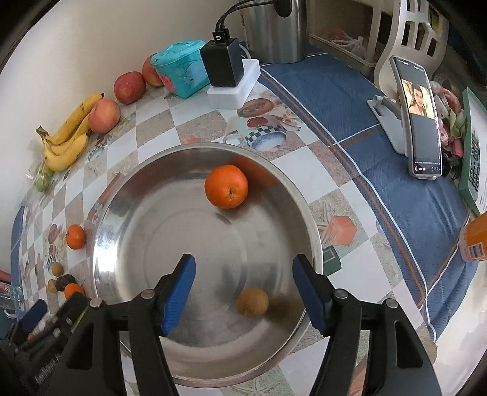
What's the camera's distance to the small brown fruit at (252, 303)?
5 in
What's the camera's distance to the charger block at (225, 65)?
7 in
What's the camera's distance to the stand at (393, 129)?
7 in
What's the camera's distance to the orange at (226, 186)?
6 in
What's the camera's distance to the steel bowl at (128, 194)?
7 in
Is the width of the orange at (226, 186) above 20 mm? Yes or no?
yes
